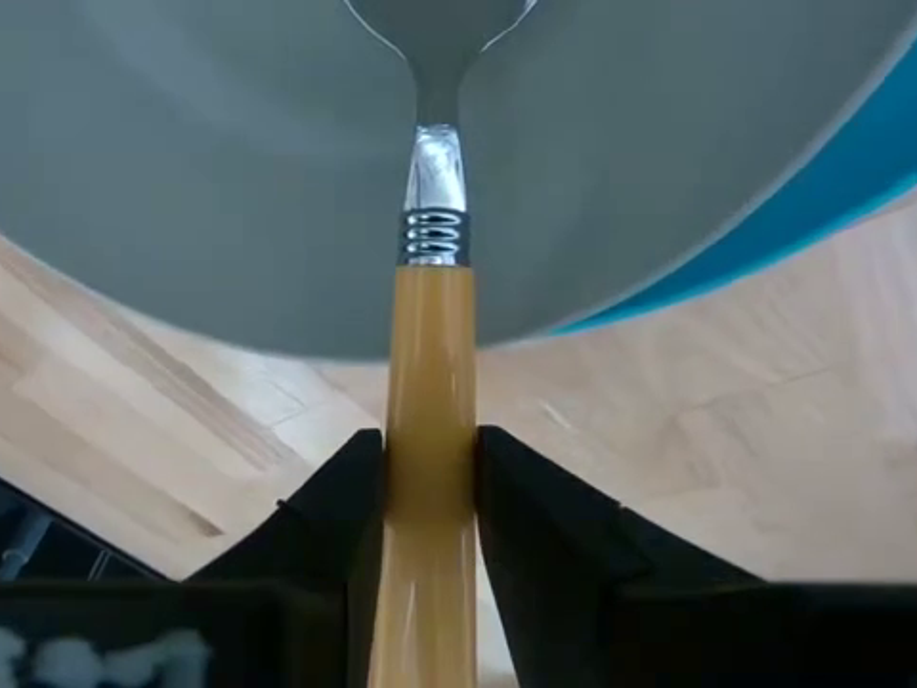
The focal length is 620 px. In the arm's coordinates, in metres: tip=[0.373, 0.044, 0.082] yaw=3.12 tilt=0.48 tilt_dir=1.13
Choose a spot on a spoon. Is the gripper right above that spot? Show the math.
Spoon: pixel (438, 31)
Going straight down, the gripper lands at: (428, 452)
Offset right in the image ≈ -0.011 m
Offset up in the image ≈ 0.047 m
Image right, in the arm's axes = (cos(yaw), sin(yaw)) = (cos(3.12), sin(3.12)) = (-1.000, 0.022)
Image up, in the arm's axes = (-sin(yaw), cos(yaw)) = (-0.022, -1.000)
Move = offset right · image right + offset up · image up = -0.011 · (-1.000, 0.022) + 0.047 · (-0.022, -1.000) = (0.010, -0.047) m
New position = tip + move = (0.373, 0.044) + (0.010, -0.047) = (0.383, -0.003) m
Length of the move = √(0.010² + (-0.047)²) = 0.048 m
Lined up (within 0.02 m)? 0.048 ≥ 0.02, so no
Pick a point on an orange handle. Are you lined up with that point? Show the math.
Orange handle: pixel (423, 658)
Going straight down, the gripper lands at: (428, 452)
Offset right in the image ≈ 0.004 m
Offset up in the image ≈ -0.007 m
Image right, in the arm's axes = (cos(yaw), sin(yaw)) = (cos(3.12), sin(3.12)) = (-1.000, 0.022)
Image up, in the arm's axes = (-sin(yaw), cos(yaw)) = (-0.022, -1.000)
Move = offset right · image right + offset up · image up = 0.004 · (-1.000, 0.022) + (-0.007) · (-0.022, -1.000) = (-0.004, 0.007) m
New position = tip + move = (0.373, 0.044) + (-0.004, 0.007) = (0.369, 0.051) m
Length of the move = √((-0.004)² + 0.007²) = 0.008 m
Lined up (within 0.02 m)? 0.008 < 0.02, so yes
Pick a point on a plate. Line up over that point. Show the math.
Plate: pixel (167, 134)
Going straight down, the gripper lands at: (428, 452)
Offset right in the image ≈ -0.068 m
Offset up in the image ≈ 0.027 m
Image right, in the arm's axes = (cos(yaw), sin(yaw)) = (cos(3.12), sin(3.12)) = (-1.000, 0.022)
Image up, in the arm's axes = (-sin(yaw), cos(yaw)) = (-0.022, -1.000)
Move = offset right · image right + offset up · image up = -0.068 · (-1.000, 0.022) + 0.027 · (-0.022, -1.000) = (0.067, -0.028) m
New position = tip + move = (0.373, 0.044) + (0.067, -0.028) = (0.440, 0.016) m
Length of the move = √(0.067² + (-0.028)²) = 0.073 m
Lined up already (within 0.02 m)? 0.073 ≥ 0.02, so no
